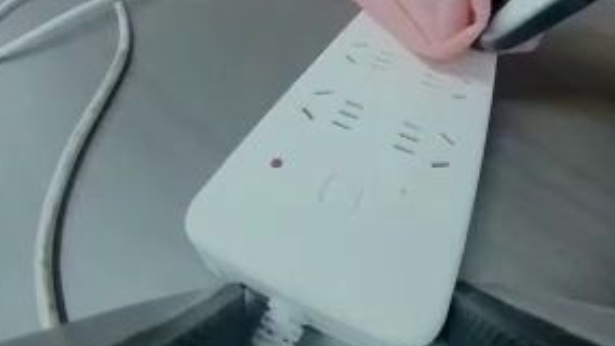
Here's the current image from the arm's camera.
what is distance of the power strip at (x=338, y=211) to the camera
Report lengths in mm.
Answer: About 101 mm
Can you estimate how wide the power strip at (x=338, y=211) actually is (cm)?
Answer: About 8.4 cm
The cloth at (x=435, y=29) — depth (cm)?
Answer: About 15.3 cm
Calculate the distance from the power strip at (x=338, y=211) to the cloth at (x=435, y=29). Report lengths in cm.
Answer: About 10.2 cm
